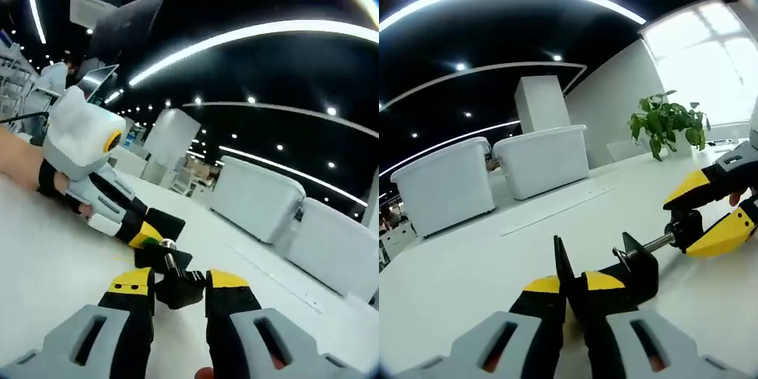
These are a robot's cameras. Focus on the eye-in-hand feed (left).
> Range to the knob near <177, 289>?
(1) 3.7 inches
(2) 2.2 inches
1
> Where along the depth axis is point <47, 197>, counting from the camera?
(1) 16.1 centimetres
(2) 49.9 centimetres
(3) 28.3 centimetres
1
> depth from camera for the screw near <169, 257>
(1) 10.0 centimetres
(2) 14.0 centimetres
2
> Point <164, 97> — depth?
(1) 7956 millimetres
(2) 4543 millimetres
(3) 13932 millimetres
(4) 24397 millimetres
2
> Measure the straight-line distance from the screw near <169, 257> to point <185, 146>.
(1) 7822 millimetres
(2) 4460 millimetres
2
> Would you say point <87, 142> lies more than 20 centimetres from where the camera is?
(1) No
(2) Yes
1
